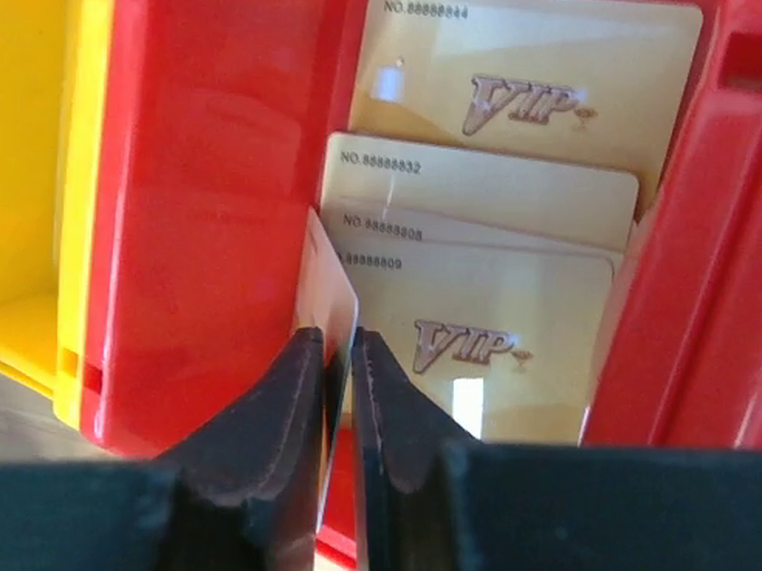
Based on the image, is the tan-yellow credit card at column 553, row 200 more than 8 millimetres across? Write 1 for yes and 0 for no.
1
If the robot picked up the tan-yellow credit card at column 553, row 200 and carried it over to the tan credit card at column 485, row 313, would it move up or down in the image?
down
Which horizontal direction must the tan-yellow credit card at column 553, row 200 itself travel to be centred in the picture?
left
